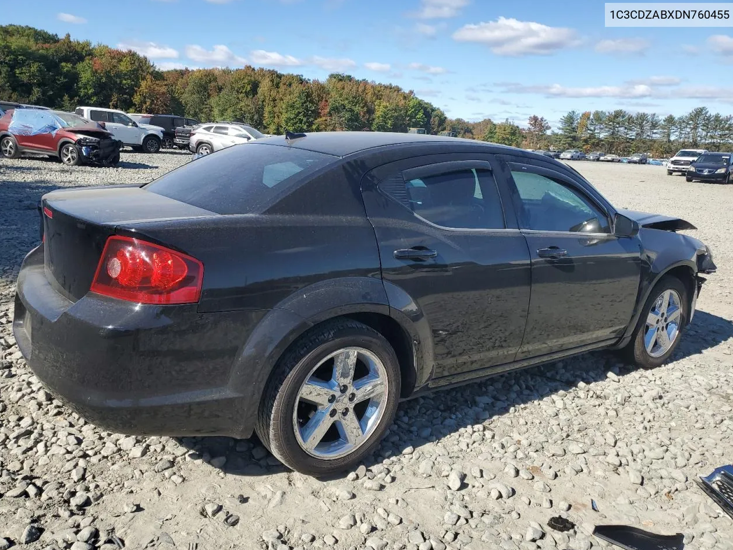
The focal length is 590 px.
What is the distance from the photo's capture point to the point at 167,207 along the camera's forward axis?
291 cm

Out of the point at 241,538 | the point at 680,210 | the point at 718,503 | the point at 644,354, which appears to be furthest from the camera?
the point at 680,210

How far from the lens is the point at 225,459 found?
119 inches

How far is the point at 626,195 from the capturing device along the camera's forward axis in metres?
20.9

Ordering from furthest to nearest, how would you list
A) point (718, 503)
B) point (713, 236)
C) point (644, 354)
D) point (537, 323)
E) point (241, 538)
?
point (713, 236) → point (644, 354) → point (537, 323) → point (718, 503) → point (241, 538)

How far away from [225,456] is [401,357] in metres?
1.05

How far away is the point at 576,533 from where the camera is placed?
8.86ft

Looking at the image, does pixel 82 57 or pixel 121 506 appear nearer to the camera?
pixel 121 506

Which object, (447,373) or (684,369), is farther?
(684,369)

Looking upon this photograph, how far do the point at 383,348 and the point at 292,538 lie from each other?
965 mm

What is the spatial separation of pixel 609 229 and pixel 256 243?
271cm

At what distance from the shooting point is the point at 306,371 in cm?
273

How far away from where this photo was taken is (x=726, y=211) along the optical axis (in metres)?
17.2

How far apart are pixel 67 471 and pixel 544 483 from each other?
2.36 metres

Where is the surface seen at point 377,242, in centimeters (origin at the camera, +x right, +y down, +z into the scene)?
(6, -16, 295)

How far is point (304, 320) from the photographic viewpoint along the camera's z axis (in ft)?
8.71

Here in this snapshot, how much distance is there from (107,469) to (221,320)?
1056 millimetres

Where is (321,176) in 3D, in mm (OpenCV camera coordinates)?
(-225, -496, 2975)

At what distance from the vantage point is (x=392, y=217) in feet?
10.1

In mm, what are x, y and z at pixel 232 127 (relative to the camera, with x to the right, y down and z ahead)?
(-5851, -6398, 25774)

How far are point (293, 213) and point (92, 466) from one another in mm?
1569

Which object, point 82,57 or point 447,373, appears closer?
point 447,373

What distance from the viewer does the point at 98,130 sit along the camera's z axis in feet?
57.7
